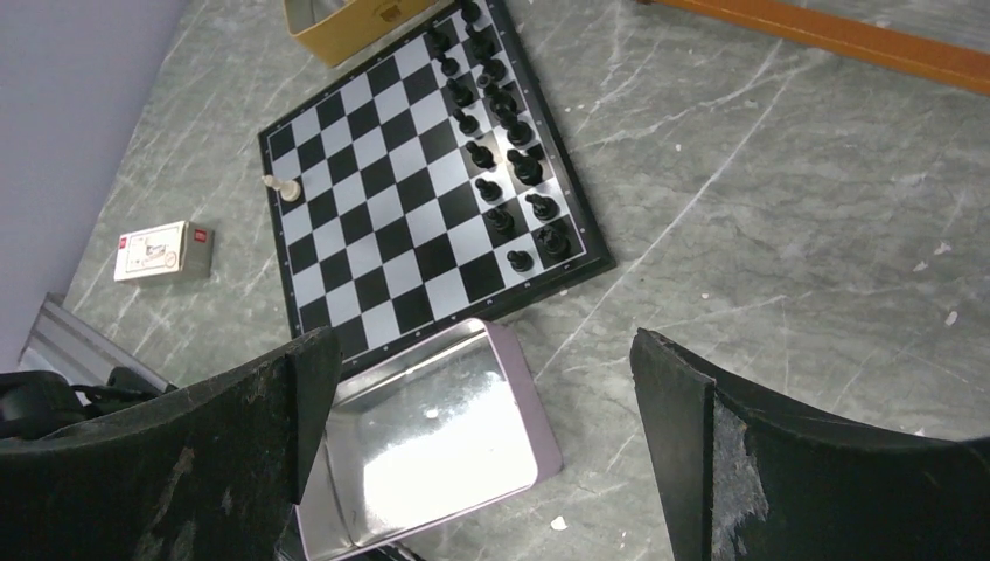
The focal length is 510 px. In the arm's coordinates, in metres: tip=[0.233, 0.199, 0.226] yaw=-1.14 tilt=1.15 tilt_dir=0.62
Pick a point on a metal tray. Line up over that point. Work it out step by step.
Metal tray: pixel (438, 435)
Going straight down, the gripper lands at: (623, 377)
Offset right in the image ≈ -0.143 m
Offset up in the image ≈ -0.040 m
Image right, in the arm's axes = (cos(yaw), sin(yaw)) = (cos(-1.14), sin(-1.14)) = (0.418, -0.909)
Image up, in the arm's axes = (-sin(yaw), cos(yaw)) = (0.909, 0.418)
Move = offset right × image right + offset up × image up = -0.143 × (0.418, -0.909) + (-0.040) × (0.909, 0.418) = (-0.096, 0.113) m
Target = tip + move = (0.233, 0.199) + (-0.096, 0.113) = (0.137, 0.312) m
Distance to move = √((-0.096)² + 0.113²) = 0.148 m
Lined up already (within 0.02 m)? 0.148 ≥ 0.02, so no
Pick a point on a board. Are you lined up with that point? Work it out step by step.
Board: pixel (390, 246)
Going straight down, the gripper lands at: (623, 377)
Offset right in the image ≈ -0.183 m
Offset up in the image ≈ 0.110 m
Image right, in the arm's axes = (cos(yaw), sin(yaw)) = (cos(-1.14), sin(-1.14)) = (0.418, -0.909)
Image up, in the arm's axes = (-sin(yaw), cos(yaw)) = (0.909, 0.418)
Move = offset right × image right + offset up × image up = -0.183 × (0.418, -0.909) + 0.110 × (0.909, 0.418) = (0.023, 0.212) m
Target = tip + move = (0.233, 0.199) + (0.023, 0.212) = (0.256, 0.411) m
Distance to move = √(0.023² + 0.212²) = 0.213 m
Lined up (within 0.02 m)? 0.213 ≥ 0.02, so no
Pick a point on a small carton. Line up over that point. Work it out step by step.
Small carton: pixel (335, 26)
Going straight down, the gripper lands at: (623, 377)
Offset right in the image ≈ -0.237 m
Offset up in the image ≈ 0.324 m
Image right, in the arm's axes = (cos(yaw), sin(yaw)) = (cos(-1.14), sin(-1.14)) = (0.418, -0.909)
Image up, in the arm's axes = (-sin(yaw), cos(yaw)) = (0.909, 0.418)
Move = offset right × image right + offset up × image up = -0.237 × (0.418, -0.909) + 0.324 × (0.909, 0.418) = (0.195, 0.351) m
Target = tip + move = (0.233, 0.199) + (0.195, 0.351) = (0.428, 0.550) m
Distance to move = √(0.195² + 0.351²) = 0.402 m
Lined up already (within 0.02 m)? 0.402 ≥ 0.02, so no
